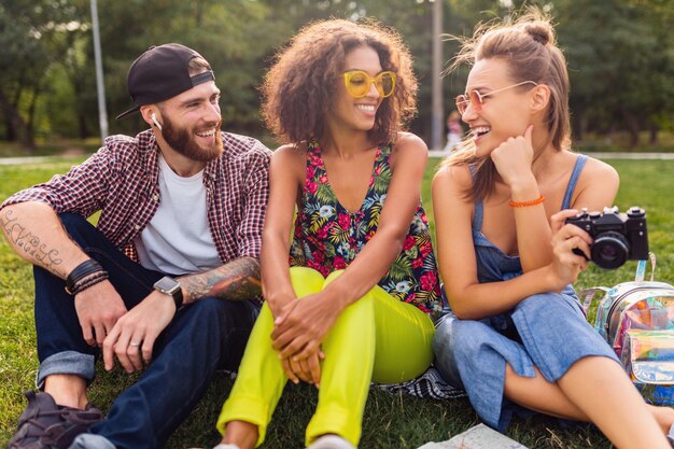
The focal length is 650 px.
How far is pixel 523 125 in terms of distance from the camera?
8.70ft

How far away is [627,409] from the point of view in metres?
2.09

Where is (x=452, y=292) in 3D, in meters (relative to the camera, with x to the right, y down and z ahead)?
(0.47, 0.28, 2.64)

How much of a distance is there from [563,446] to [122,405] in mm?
1606

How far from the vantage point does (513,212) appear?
276 centimetres

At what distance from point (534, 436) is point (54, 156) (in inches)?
945

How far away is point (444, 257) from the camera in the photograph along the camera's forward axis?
2.66 metres

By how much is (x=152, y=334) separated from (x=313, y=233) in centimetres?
92

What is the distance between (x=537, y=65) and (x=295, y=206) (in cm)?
122

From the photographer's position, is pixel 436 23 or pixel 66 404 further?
pixel 436 23

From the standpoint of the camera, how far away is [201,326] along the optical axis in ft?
7.79

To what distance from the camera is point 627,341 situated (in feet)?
8.61

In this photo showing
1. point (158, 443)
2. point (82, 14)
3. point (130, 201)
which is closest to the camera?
point (158, 443)

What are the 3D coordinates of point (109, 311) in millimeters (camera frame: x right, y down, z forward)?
(-893, 342, 2541)

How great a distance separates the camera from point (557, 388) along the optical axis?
7.67ft

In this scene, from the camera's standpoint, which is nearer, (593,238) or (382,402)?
(593,238)

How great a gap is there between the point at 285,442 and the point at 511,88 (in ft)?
5.45

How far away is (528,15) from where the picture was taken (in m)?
2.87

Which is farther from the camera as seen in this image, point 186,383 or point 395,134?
point 395,134

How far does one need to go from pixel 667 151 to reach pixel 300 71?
26941 millimetres

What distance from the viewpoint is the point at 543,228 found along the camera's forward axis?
8.18 ft

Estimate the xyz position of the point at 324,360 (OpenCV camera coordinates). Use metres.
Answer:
(-0.04, 0.49, 2.33)

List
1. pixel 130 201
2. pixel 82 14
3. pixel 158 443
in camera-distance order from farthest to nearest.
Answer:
1. pixel 82 14
2. pixel 130 201
3. pixel 158 443
